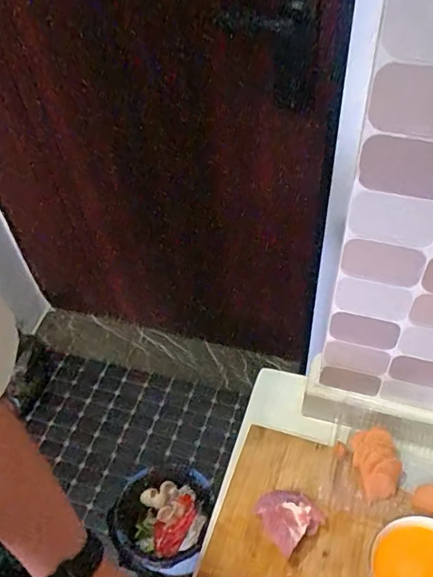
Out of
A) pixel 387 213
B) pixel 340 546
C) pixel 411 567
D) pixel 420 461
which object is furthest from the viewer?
pixel 420 461

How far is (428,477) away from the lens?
1.954 ft

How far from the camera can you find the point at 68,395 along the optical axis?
157.5cm

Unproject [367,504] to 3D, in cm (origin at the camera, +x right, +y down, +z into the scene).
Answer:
(17.6, 25.3, 56.4)

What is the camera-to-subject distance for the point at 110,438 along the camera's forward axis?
1.490 meters

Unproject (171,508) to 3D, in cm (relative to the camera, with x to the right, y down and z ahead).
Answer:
(-10.6, 52.2, 117.0)

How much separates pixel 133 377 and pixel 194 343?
22.0cm

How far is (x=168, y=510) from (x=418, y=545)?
2.606 ft

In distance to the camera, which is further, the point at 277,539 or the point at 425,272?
the point at 277,539

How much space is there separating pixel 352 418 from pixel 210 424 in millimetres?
911

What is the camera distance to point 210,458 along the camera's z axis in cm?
142.5

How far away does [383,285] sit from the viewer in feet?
1.599

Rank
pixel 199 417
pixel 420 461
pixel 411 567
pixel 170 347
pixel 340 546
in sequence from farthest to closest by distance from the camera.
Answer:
pixel 170 347
pixel 199 417
pixel 420 461
pixel 340 546
pixel 411 567

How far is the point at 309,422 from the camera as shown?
685mm

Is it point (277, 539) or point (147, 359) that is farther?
point (147, 359)

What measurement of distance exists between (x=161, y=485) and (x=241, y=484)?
661mm

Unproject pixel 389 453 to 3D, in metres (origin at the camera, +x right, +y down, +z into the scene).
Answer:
(0.206, 0.197, 0.577)

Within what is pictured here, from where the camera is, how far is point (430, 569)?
474 mm

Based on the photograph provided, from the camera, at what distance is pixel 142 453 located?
4.647ft

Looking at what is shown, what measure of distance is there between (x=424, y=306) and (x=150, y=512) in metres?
0.927

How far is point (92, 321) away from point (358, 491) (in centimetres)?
128.7

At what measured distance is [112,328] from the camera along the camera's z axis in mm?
1724

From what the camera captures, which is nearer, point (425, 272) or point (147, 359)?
point (425, 272)
